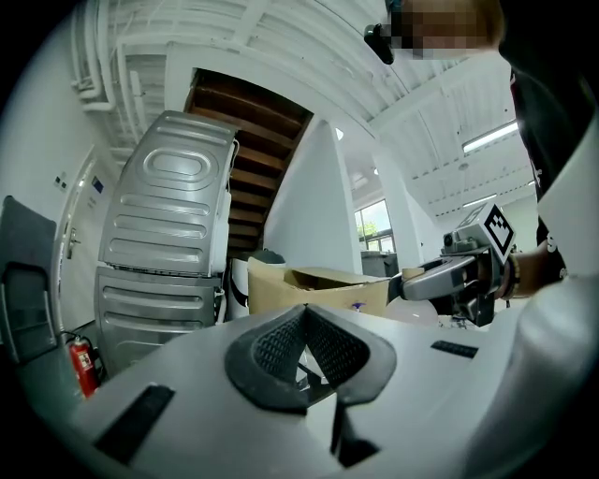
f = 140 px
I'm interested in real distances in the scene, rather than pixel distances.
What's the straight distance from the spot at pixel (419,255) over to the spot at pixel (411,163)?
About 1.96 meters.

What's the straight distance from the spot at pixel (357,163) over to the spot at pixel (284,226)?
About 2.09 meters.

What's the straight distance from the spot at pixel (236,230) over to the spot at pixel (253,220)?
About 0.32 meters.

